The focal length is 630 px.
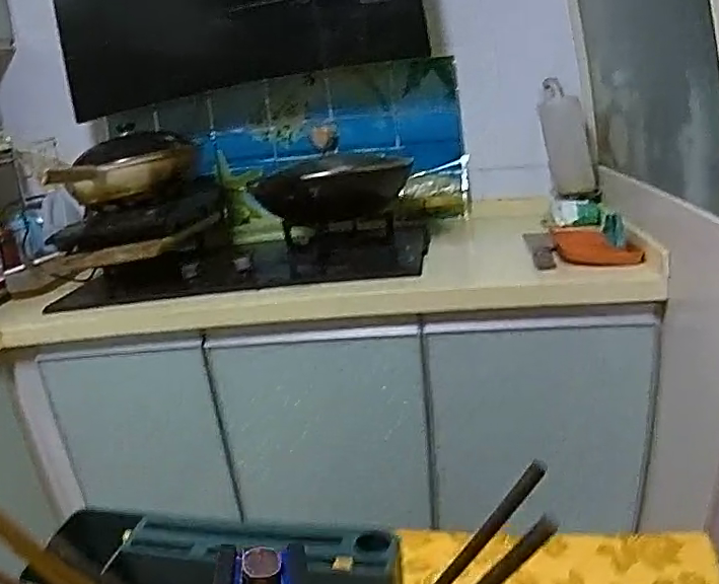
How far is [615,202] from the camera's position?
3.879 feet

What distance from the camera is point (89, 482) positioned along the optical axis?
1166mm

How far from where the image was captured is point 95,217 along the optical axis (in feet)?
3.999

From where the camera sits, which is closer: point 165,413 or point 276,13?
point 165,413

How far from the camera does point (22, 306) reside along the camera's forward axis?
4.090ft

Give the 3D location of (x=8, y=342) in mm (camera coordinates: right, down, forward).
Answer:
(-681, 77, 1083)

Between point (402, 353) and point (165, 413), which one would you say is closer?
point (402, 353)

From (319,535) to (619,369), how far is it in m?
0.760

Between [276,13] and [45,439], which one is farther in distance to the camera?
[276,13]

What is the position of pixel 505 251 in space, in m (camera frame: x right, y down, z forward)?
(0.267, -0.079, 1.124)

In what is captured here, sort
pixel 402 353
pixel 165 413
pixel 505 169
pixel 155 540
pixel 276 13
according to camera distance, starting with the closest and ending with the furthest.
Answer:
pixel 155 540, pixel 402 353, pixel 165 413, pixel 276 13, pixel 505 169

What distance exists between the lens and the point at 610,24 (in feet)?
3.456

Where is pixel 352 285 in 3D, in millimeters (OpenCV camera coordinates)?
(-11, -11, 1009)

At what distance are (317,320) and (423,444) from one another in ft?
0.893

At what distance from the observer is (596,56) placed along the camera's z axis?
3.946 feet

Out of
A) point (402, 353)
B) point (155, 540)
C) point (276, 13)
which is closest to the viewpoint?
point (155, 540)

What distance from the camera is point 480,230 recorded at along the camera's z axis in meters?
1.300

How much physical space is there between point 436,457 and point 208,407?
16.05 inches

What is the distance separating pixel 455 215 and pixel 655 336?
0.651 meters

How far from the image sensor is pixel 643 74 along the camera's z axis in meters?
0.919

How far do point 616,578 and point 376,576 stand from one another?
29.2 cm

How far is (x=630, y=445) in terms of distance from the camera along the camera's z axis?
0.965 m

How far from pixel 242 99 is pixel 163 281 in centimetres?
53.4
